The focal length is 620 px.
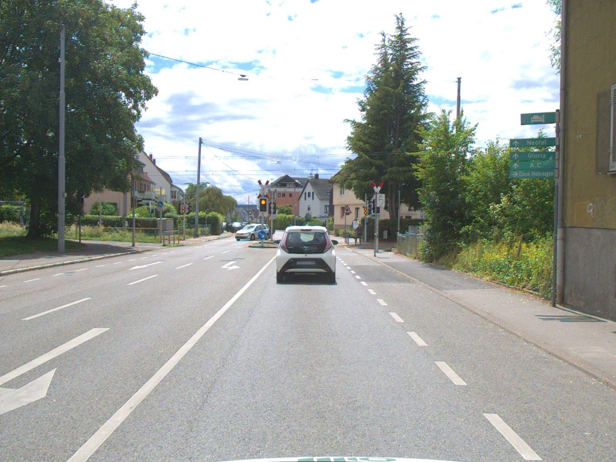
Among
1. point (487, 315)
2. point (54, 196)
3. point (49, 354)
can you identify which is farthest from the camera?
point (54, 196)

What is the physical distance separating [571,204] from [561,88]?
6.99 ft

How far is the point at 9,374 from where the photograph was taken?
6.48 m

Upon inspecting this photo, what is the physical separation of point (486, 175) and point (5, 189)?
22428 mm

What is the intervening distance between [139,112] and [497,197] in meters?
25.7

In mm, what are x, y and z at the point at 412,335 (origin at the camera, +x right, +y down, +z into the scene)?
(1478, 1407, 8800)

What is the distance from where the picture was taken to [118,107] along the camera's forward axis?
3305cm

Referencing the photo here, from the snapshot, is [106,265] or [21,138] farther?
[21,138]

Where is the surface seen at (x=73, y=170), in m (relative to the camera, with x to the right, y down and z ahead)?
(-12.20, -3.00, 32.45)

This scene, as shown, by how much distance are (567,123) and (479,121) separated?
1374 centimetres

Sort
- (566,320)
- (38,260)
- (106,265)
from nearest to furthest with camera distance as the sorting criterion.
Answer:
(566,320) → (106,265) → (38,260)

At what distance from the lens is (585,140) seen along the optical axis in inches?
427

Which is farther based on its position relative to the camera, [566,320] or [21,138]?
[21,138]

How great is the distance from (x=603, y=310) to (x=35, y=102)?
2603 centimetres

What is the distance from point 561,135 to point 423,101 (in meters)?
40.9

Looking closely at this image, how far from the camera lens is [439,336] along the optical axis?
867cm

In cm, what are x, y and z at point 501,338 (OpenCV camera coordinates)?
(269, 143, 864)

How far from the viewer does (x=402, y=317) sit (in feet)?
34.5

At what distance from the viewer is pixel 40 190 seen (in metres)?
31.3

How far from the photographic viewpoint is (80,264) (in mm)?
24300

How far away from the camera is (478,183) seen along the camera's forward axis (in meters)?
21.4

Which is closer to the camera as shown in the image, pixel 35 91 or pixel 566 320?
pixel 566 320

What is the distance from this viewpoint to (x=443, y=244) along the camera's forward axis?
24.2 metres
